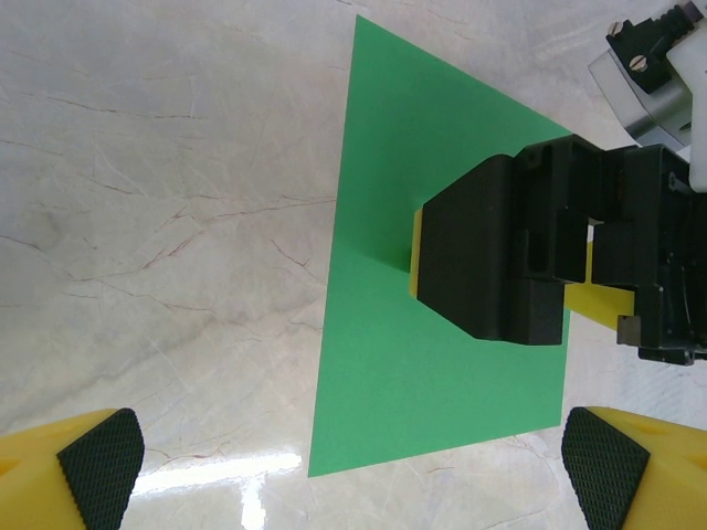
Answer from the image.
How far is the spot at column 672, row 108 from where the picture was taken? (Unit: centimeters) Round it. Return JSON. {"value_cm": 15}
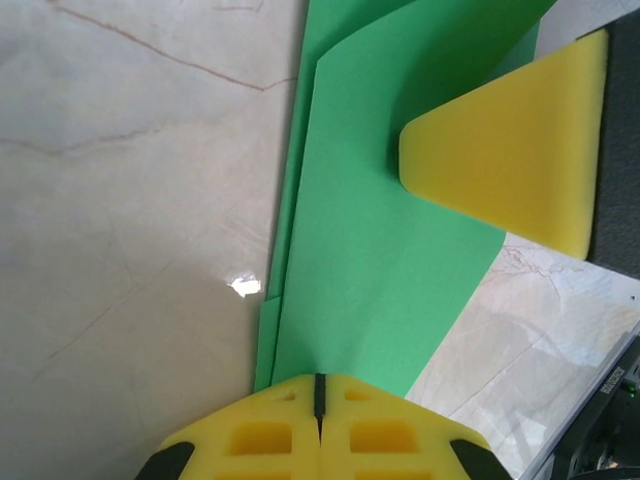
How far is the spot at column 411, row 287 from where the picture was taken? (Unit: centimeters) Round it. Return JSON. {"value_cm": 11}
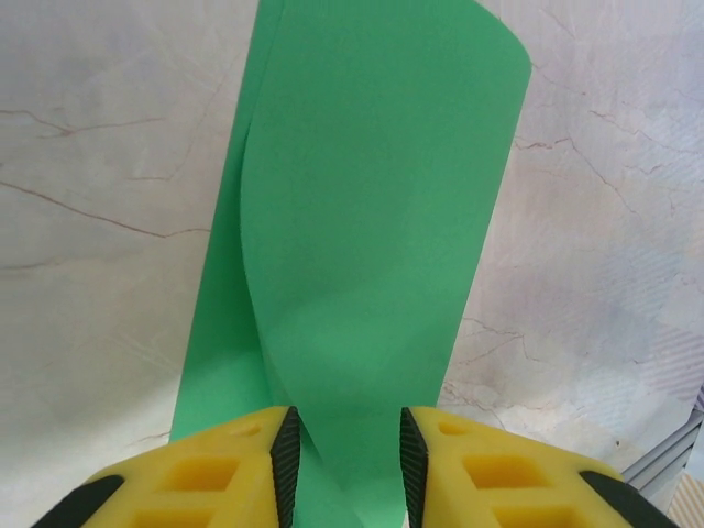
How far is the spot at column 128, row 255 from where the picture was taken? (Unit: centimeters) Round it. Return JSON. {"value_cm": 9}
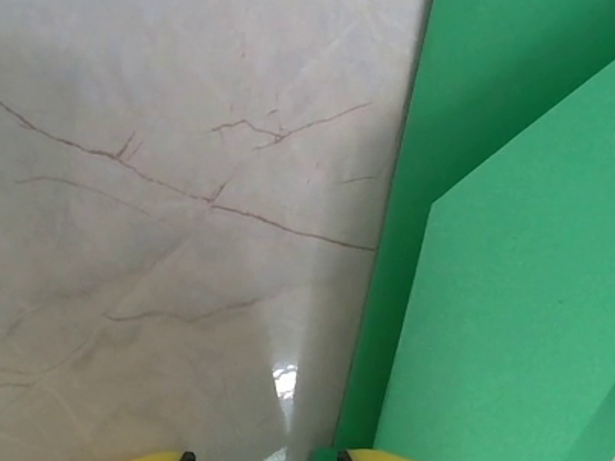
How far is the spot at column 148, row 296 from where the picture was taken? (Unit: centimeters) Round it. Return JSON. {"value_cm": 8}
